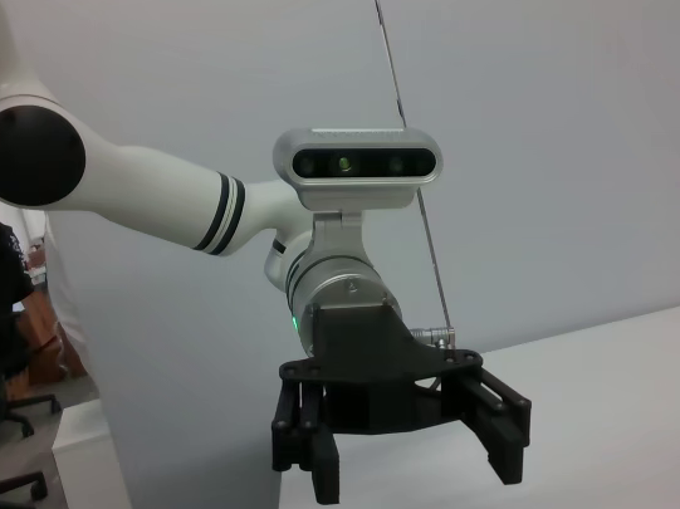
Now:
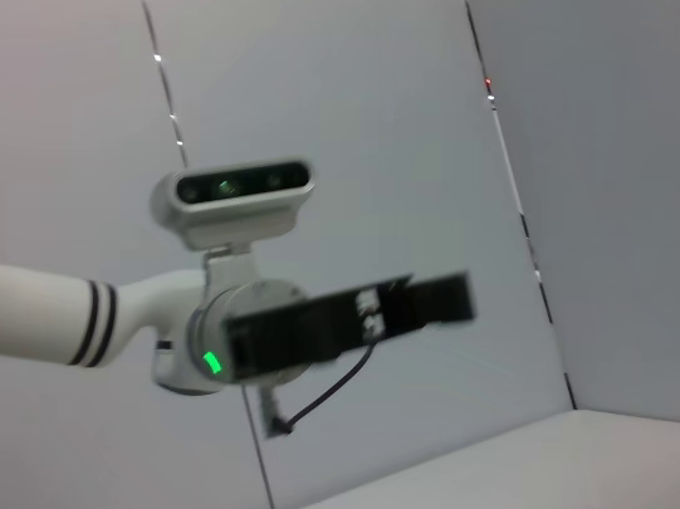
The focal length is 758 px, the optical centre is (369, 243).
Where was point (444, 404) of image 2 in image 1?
[641, 261]
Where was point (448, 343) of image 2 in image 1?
[652, 197]
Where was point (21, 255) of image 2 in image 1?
[218, 91]
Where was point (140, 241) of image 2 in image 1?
[328, 79]
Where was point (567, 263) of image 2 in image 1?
out of view
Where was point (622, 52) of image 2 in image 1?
out of view
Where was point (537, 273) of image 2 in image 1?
out of view
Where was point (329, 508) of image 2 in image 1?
[509, 355]
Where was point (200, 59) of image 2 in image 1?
out of view
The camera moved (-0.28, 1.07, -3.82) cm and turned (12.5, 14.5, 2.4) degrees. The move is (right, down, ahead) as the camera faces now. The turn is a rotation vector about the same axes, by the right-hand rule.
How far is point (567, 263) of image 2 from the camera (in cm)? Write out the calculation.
Match in image 1: out of view, so can't triangulate
Depth ≈ 92.6 cm
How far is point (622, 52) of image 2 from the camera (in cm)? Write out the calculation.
Match in image 1: out of view, so can't triangulate
Depth ≈ 75.8 cm
